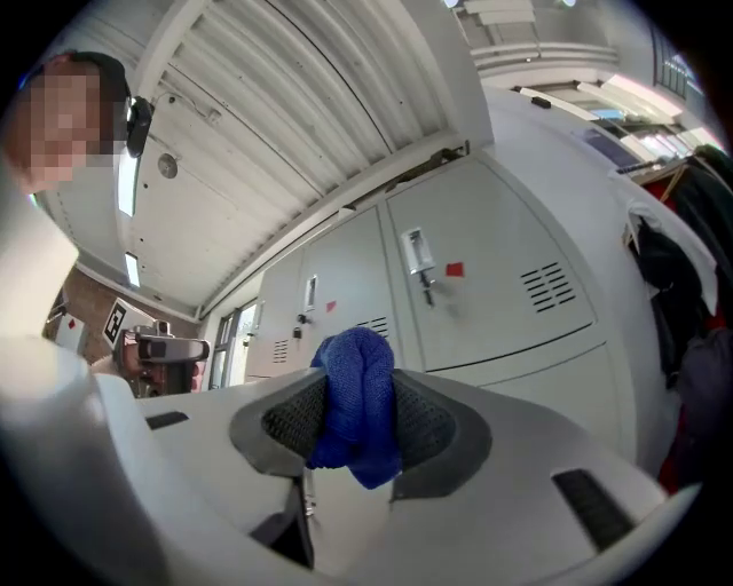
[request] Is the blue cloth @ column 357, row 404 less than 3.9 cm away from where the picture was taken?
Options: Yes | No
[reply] No
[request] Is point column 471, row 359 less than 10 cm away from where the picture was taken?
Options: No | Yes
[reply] No
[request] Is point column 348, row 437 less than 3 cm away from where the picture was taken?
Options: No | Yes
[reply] No
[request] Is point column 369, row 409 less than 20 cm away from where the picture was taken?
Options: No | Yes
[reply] Yes
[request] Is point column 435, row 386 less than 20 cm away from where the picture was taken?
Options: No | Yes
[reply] Yes
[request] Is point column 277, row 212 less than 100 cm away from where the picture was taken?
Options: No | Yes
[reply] No
